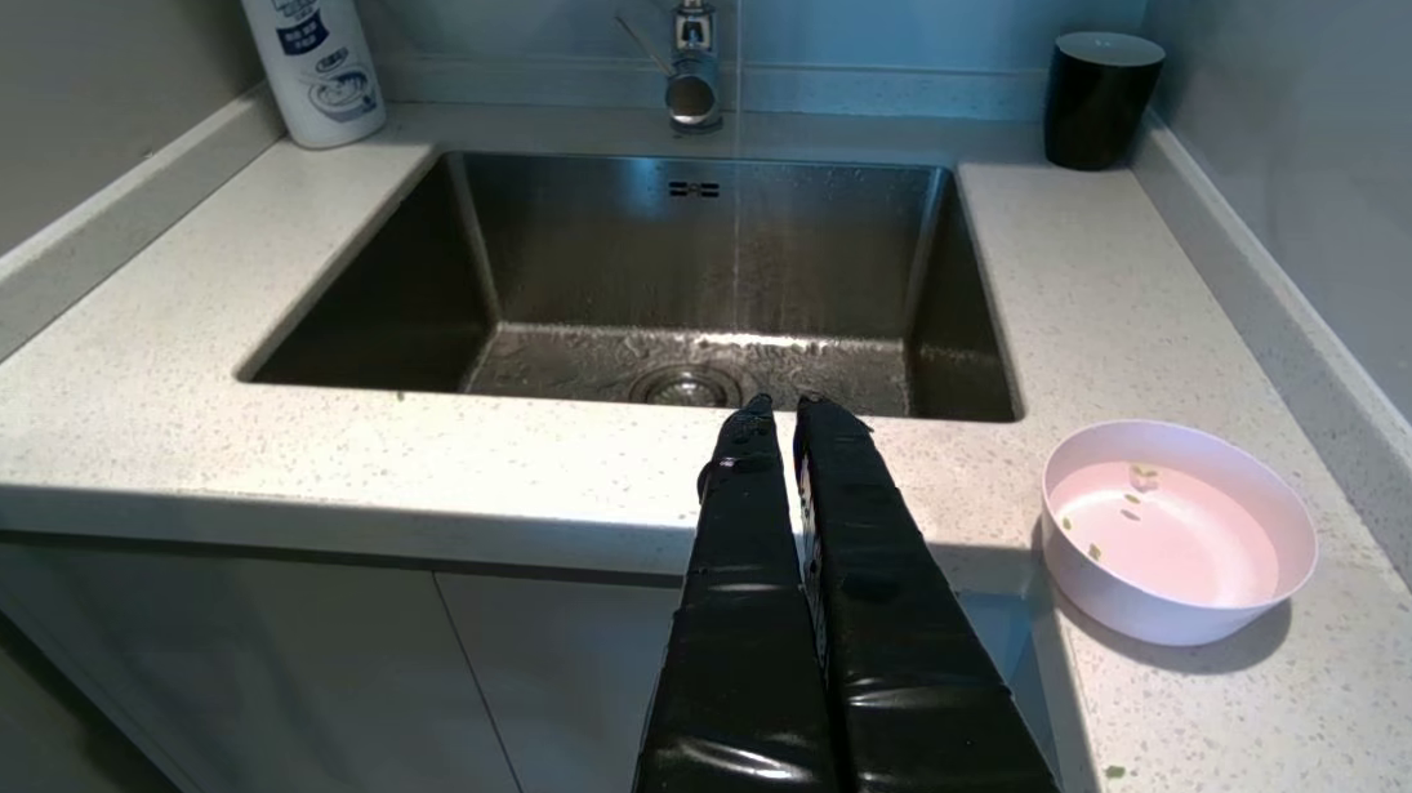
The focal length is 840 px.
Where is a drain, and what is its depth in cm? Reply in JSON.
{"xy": [686, 383], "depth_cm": 87.3}
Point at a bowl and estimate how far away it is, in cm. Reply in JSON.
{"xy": [1174, 522], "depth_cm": 41.8}
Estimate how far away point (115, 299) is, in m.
0.595
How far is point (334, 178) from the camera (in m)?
0.743
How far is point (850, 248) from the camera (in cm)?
84.9
